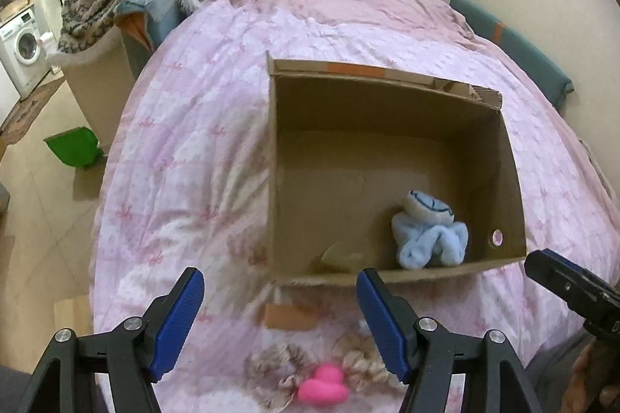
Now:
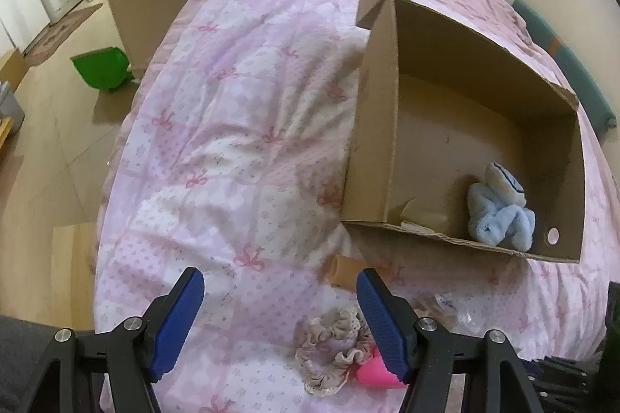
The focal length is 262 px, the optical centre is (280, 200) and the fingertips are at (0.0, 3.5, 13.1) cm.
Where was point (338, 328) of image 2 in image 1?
[272, 360]
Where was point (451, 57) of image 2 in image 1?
[348, 106]
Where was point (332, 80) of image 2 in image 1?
[254, 151]
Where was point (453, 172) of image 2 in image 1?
[372, 208]
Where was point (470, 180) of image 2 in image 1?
[392, 212]
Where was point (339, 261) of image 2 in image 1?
[268, 309]
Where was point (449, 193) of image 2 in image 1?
[369, 230]
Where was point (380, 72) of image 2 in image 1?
[273, 145]
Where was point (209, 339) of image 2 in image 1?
[181, 378]
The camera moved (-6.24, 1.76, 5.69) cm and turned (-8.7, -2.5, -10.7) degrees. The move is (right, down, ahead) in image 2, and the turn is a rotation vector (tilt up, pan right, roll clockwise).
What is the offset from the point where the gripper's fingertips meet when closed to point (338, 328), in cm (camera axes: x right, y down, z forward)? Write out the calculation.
Match in image 1: (272, 360)
Lens distortion: too large to triangulate
Estimated depth ≈ 16.8 cm
Right of the camera ≈ 4.2 cm
Down from the camera ≈ 9.1 cm
Offset = (right, down, depth) - fingertips = (4.2, 9.1, 16.8) - (0.0, 3.5, 13.1) = (4.2, 5.6, 3.7) cm
If I closed now, would that point be between the fingertips? no
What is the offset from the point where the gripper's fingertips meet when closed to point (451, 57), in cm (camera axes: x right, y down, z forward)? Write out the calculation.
Match in image 1: (348, 106)
Lens distortion: too large to triangulate
Estimated depth ≈ 18.9 cm
Right of the camera ≈ 17.0 cm
Down from the camera ≈ -14.2 cm
Offset = (right, down, depth) - fingertips = (17.0, -14.2, 18.9) - (0.0, 3.5, 13.1) = (17.0, -17.7, 5.8) cm
If I closed now, would that point be between the fingertips? no
